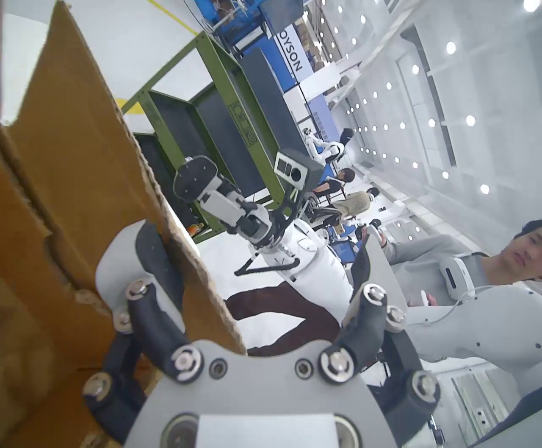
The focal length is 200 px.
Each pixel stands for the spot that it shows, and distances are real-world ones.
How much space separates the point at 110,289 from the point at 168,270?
27 mm

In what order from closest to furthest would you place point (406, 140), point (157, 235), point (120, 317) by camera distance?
point (120, 317)
point (157, 235)
point (406, 140)

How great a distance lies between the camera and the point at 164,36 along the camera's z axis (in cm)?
205.6

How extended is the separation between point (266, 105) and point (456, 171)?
219.81 inches

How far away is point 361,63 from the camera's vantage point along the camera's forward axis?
5067 millimetres

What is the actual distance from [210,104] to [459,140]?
544.7 cm

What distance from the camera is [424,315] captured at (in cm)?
35.2

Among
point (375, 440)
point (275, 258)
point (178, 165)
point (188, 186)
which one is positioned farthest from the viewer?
point (178, 165)

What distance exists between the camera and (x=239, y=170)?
1210 mm

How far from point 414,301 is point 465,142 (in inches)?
205.86

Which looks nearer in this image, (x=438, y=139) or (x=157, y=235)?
(x=157, y=235)

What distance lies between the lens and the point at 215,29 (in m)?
3.64

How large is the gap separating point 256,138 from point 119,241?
28.40 inches

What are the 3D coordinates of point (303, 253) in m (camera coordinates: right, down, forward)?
(0.076, 0.052, 0.385)

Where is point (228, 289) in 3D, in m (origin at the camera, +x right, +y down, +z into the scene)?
(-0.258, 0.472, 1.505)

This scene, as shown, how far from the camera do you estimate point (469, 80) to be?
3.18 metres

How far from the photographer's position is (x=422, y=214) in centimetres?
556.4

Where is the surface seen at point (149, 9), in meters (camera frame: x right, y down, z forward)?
(-1.235, -2.336, 1.961)

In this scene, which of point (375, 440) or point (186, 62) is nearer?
point (375, 440)

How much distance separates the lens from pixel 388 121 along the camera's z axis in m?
5.68

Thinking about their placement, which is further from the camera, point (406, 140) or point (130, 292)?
point (406, 140)

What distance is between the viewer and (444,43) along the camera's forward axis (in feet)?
10.65

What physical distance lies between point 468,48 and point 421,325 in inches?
202.79
